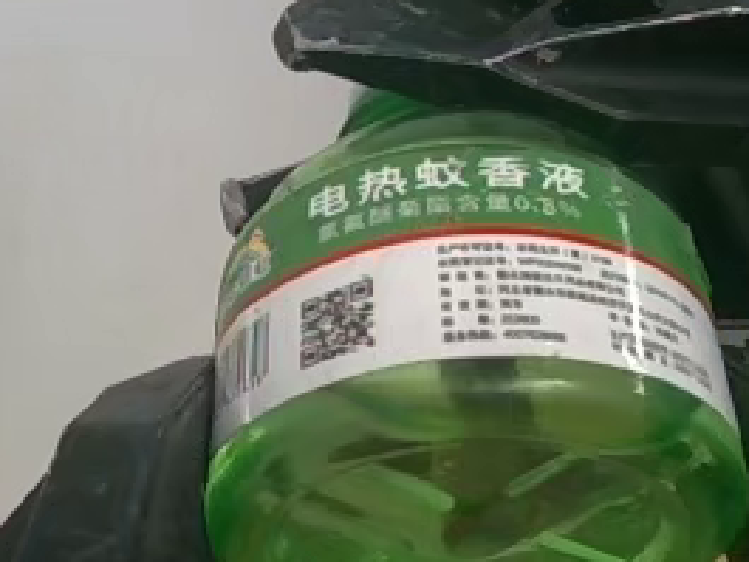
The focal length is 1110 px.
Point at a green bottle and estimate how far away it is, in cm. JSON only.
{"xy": [462, 402], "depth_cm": 7.5}
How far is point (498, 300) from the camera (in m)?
0.077
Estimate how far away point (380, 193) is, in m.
0.086
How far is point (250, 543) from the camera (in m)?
0.085
